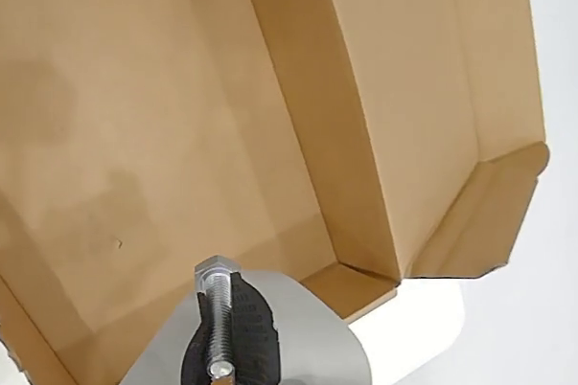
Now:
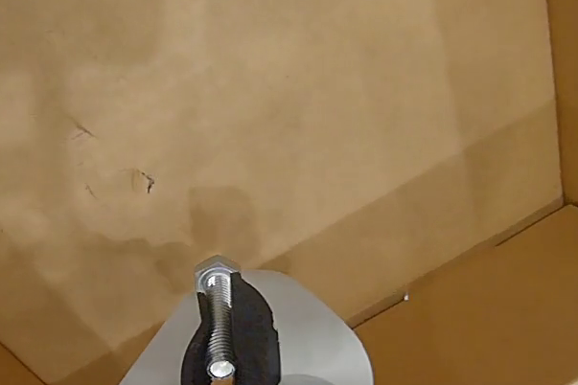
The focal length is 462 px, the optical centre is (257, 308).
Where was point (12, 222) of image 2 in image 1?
[51, 259]
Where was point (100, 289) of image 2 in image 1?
[88, 297]
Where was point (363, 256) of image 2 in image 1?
hidden
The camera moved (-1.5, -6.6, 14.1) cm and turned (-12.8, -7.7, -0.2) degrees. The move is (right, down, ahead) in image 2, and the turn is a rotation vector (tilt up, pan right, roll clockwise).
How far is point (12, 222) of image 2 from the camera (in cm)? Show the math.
Same point in image 1: (51, 259)
Lens distortion: small
Corrected for the turn = (51, 259) rotated by (12.8, 7.7, 0.2) degrees = (114, 155)
Shift in x = 114 - 12 = 102 px
Pixels from centre = 114 - 257 = -143 px
Depth = (focal length * move right - pixels from centre * move ahead) / shift = (462 * (-1.5) - (-143) * 14.1) / 102 = (-693 - (-2016.3)) / 102 = 1323.3 / 102 = 13.0 cm
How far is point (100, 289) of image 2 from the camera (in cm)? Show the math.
Same point in image 1: (88, 297)
Lens distortion: small
Corrected for the turn = (88, 297) rotated by (12.8, 7.7, 0.2) degrees = (152, 193)
Shift in y = 193 - 289 = -96 px
Pixels from centre = 193 - 308 = -115 px
Depth = (focal length * move down - pixels from centre * move ahead) / shift = (462 * (-6.6) - (-115) * 14.1) / (-96) = (-3049.2 - (-1621.5)) / (-96) = -1427.7 / (-96) = 14.9 cm
